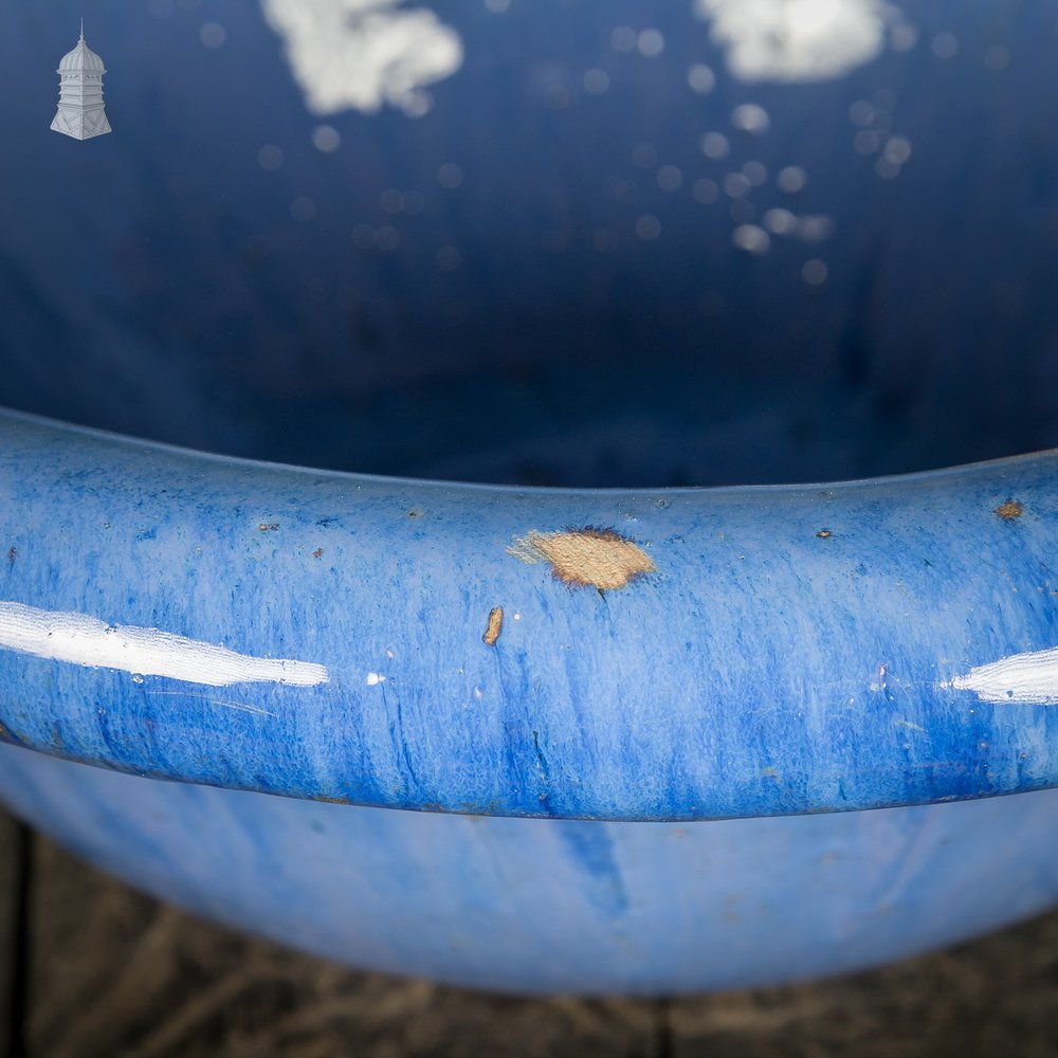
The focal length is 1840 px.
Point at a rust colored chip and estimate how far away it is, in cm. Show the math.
Position in the image: (586, 557)
Endpoints: (511, 545), (656, 567)
Apparent size = √((656 − 511)² + (567 − 545)²) = 147 px
Physical size ≈ 2.0 cm
Distance = focal length × physical size / apparent size = 1840 × 2.0 / 147 = 25.0 cm
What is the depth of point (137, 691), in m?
0.250
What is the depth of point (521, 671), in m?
0.244
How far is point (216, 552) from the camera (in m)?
0.252
